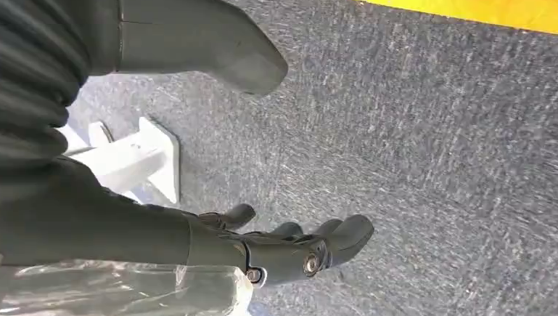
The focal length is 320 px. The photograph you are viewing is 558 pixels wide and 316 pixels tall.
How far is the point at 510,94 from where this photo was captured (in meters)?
0.480

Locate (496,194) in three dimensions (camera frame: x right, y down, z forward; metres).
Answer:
(0.378, 0.063, 0.532)

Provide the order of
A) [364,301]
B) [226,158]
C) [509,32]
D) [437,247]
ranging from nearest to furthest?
[509,32] < [437,247] < [364,301] < [226,158]

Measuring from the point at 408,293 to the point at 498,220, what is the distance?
0.286m

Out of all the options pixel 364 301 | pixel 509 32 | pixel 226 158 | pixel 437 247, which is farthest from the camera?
pixel 226 158

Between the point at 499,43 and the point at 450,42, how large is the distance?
0.235ft

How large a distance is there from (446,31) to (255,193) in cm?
71.4

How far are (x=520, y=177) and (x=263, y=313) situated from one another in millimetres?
1027

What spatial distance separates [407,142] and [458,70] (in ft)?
0.533

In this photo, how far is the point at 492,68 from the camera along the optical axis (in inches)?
19.23

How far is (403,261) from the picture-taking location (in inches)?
27.98

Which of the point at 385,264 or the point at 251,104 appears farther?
the point at 251,104

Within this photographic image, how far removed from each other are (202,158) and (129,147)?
0.329 metres

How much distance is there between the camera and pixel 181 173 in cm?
135.8

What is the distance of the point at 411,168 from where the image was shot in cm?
63.3

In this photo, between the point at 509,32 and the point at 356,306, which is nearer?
the point at 509,32

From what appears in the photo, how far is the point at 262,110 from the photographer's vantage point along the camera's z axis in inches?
35.35

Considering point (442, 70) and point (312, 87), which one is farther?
point (312, 87)

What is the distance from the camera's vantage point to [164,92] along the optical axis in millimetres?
1280

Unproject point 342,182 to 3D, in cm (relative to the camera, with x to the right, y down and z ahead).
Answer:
(15.7, 6.0, 77.0)

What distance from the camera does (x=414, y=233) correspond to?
0.668 meters

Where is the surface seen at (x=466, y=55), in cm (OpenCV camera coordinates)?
(31.2, -17.0, 50.8)

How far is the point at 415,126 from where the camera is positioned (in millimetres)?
602
